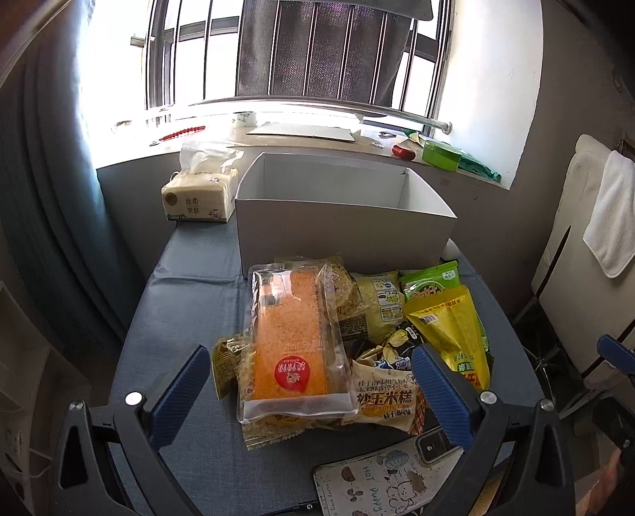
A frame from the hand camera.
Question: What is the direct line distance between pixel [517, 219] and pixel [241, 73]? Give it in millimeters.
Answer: 1097

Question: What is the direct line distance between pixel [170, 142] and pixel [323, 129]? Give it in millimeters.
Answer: 432

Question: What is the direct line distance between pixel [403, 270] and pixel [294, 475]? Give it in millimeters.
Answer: 274

